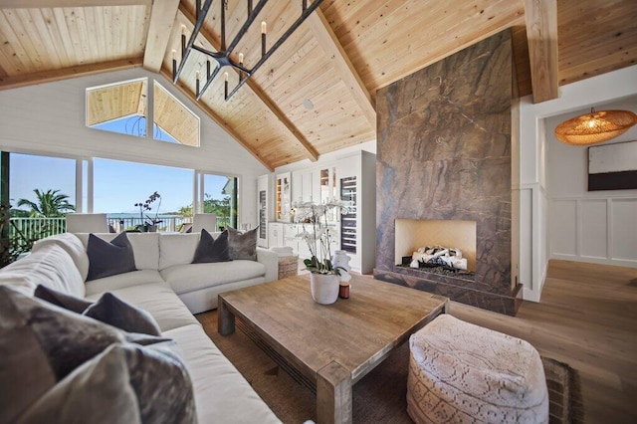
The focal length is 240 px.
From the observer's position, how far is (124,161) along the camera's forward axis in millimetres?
4711

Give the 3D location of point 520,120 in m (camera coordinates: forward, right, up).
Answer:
(2.89, 2.48, 1.12)

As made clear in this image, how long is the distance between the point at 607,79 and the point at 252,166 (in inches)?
250

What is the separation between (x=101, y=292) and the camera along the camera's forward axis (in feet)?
6.35

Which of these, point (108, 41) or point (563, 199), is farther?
point (563, 199)

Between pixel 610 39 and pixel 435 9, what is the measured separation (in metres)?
1.65

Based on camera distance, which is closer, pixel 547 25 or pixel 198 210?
pixel 547 25

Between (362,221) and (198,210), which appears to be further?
(198,210)

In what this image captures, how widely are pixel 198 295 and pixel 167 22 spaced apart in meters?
4.09

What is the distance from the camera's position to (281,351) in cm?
120

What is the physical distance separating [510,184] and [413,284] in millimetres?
1594

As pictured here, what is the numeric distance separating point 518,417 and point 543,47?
313 cm

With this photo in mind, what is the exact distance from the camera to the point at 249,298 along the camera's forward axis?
6.03 feet

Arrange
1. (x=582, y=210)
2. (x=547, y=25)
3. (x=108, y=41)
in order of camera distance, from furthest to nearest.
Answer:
(x=582, y=210)
(x=108, y=41)
(x=547, y=25)

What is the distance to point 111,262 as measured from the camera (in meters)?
2.23

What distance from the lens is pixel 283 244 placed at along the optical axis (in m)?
5.90

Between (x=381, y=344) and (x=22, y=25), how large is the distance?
206 inches

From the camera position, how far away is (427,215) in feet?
9.93

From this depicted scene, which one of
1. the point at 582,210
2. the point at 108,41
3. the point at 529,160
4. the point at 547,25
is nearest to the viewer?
the point at 547,25

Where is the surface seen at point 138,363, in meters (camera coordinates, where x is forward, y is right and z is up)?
(0.44, -0.34, -0.28)

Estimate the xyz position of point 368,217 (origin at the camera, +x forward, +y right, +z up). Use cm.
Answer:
(425, 91, -10)

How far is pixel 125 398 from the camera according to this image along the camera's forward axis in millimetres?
401

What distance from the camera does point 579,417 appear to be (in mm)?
1252
